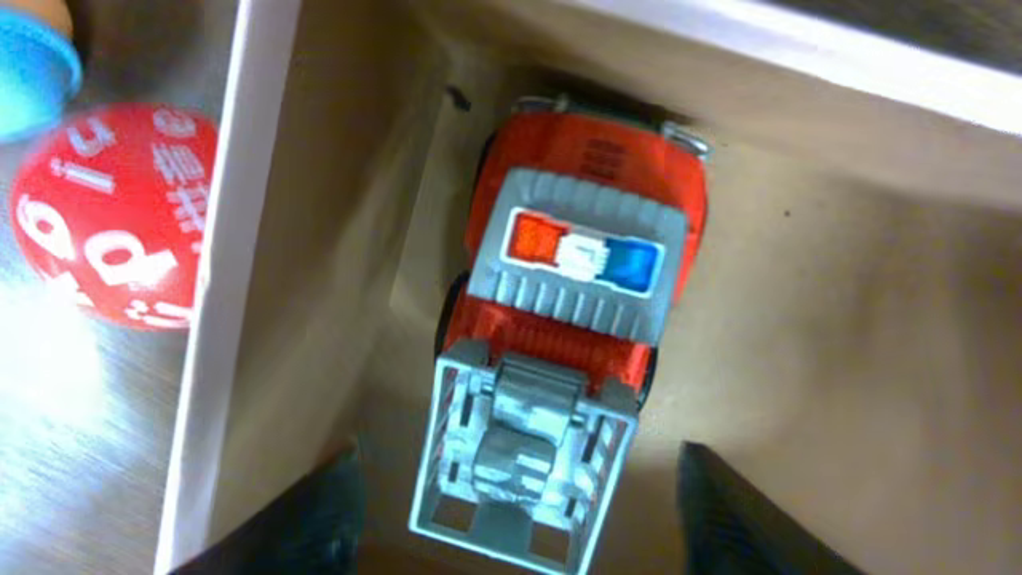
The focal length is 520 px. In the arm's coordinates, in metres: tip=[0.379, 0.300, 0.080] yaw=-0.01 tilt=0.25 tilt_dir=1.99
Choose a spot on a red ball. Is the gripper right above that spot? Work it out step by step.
Red ball: at (112, 182)
Going straight down, the gripper lands at: (508, 462)
Gap right in the picture ≈ -0.102 m
Gap up in the picture ≈ 0.052 m
Picture right, in the arm's axes = (cos(yaw), sin(yaw)) = (cos(-0.01), sin(-0.01)) = (1.000, -0.010)
Picture up, in the arm's axes = (-sin(yaw), cos(yaw)) = (0.010, 1.000)
Move = gap right × picture right + gap up × picture up = -0.102 × (1.000, -0.010) + 0.052 × (0.010, 1.000) = (-0.101, 0.053) m
New position = tip + move = (0.379, 0.300) + (-0.101, 0.053) = (0.278, 0.353) m
Length of the move = √((-0.101)² + 0.053²) = 0.114 m
Lined up (within 0.02 m)? 0.114 ≥ 0.02, so no
